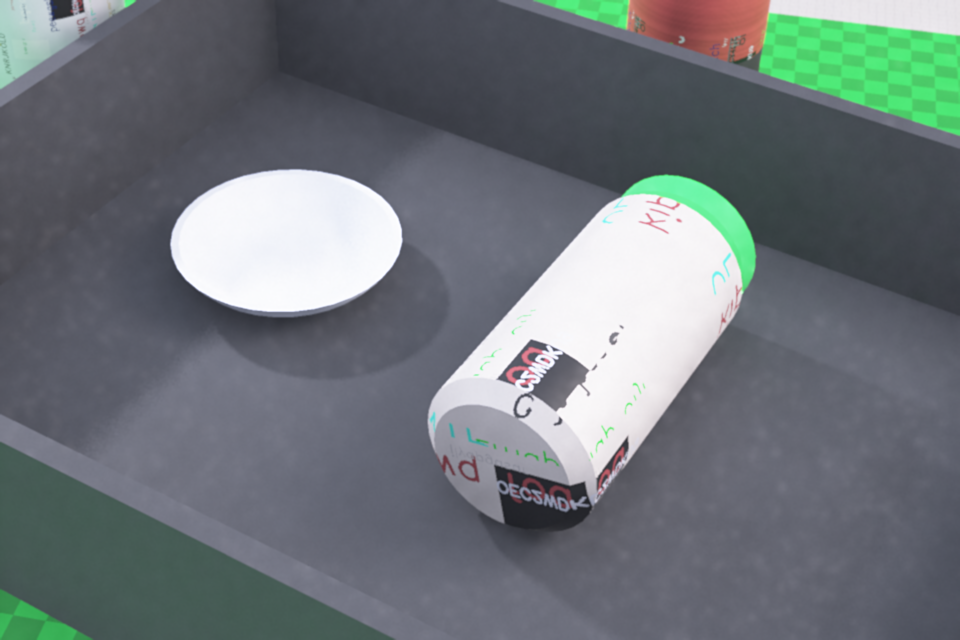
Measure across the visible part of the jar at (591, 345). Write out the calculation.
True size ~ 6.0 cm
Endpoints: (529, 290), (664, 410)
Apparent size = sqrt((664 - 529)**2 + (410 - 290)**2) = 181 px
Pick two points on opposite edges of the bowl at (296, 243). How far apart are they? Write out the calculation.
True size ~ 8.7 cm
Endpoints: (171, 243), (400, 243)
Apparent size = 400 - 171 = 229 px
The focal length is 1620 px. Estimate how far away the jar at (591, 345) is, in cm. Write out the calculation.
Distance from the camera = focal length * true size / apparent size = 1620 * 6.0 / 181 = 53.7 cm
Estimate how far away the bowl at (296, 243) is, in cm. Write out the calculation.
Distance from the camera = focal length * true size / apparent size = 1620 * 8.7 / 229 = 61.5 cm
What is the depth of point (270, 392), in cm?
58.1
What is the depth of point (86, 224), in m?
0.652
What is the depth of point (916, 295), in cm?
63.0
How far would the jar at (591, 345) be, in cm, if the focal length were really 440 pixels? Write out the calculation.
Distance from the camera = focal length * true size / apparent size = 440 * 6.0 / 181 = 14.6 cm
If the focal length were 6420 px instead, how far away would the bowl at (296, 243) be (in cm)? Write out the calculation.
Distance from the camera = focal length * true size / apparent size = 6420 * 8.7 / 229 = 243.9 cm
